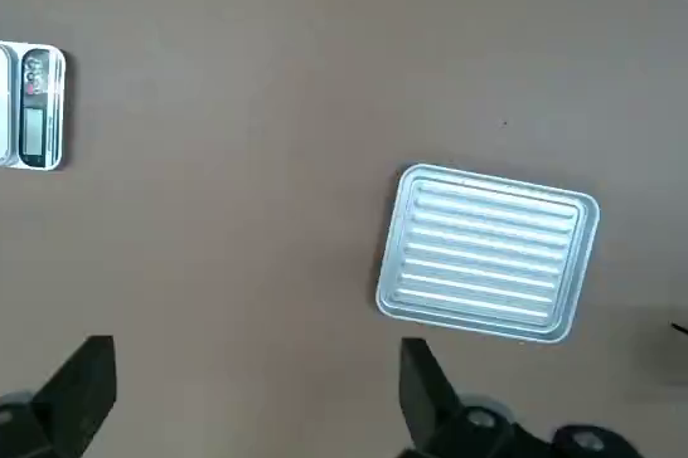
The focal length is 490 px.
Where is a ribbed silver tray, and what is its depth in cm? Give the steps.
Position in the image: (488, 254)
Endpoints: (388, 236), (584, 273)
Size in the image = √((584 − 388)² + (273 − 236)²) = 199 px
True size ≈ 25.7 cm
Distance = focal length × true size / size in the image = 490 × 25.7 / 199 = 63.3 cm
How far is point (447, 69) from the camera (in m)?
0.599
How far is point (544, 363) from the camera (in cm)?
64.2
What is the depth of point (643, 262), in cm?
62.8
